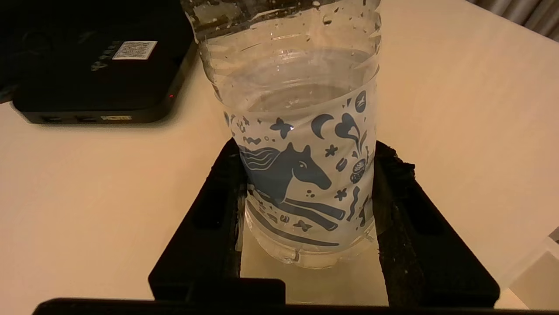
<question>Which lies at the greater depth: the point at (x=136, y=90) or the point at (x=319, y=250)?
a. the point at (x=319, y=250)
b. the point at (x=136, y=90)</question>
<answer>b</answer>
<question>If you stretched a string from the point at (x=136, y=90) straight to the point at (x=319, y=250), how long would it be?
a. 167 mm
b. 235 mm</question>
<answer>a</answer>
